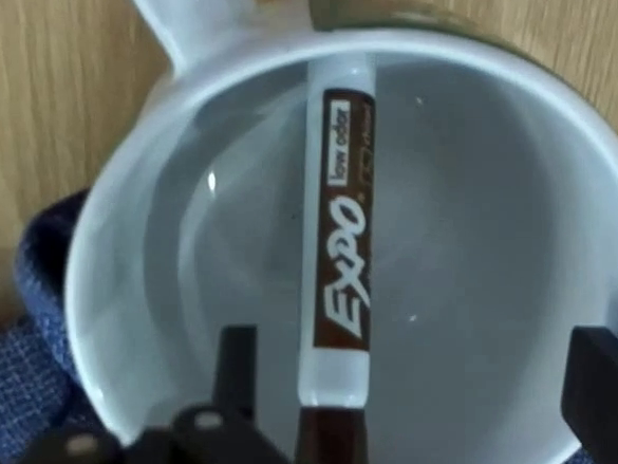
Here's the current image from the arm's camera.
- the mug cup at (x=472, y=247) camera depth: 0.210 meters
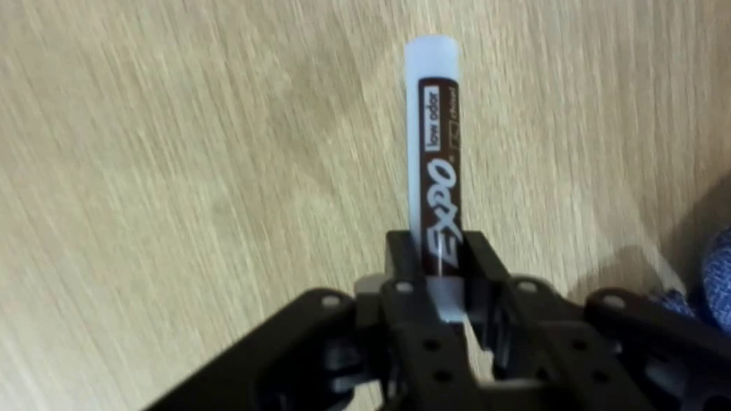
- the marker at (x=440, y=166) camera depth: 0.164 meters
